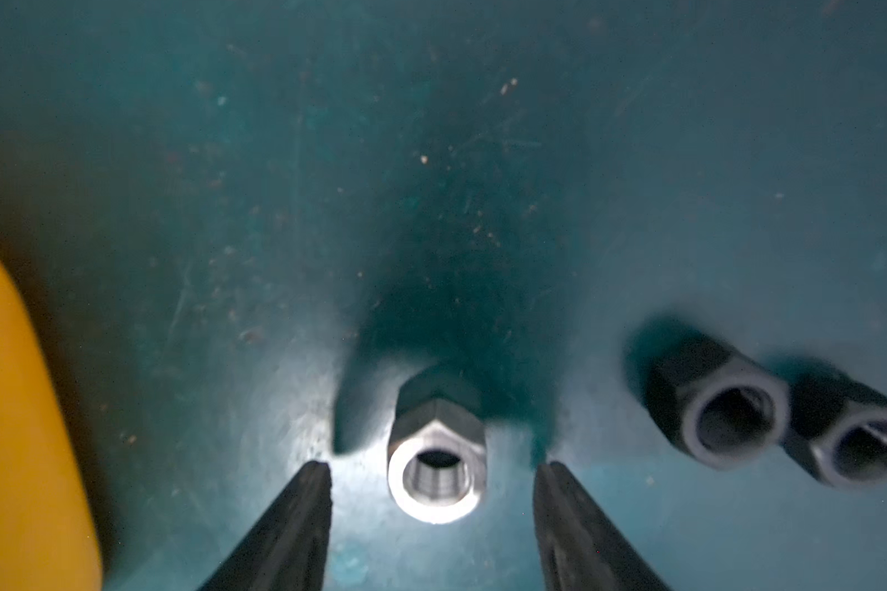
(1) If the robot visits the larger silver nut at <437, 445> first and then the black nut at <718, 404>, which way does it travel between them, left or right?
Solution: right
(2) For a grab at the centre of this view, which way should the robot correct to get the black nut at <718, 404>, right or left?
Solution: right
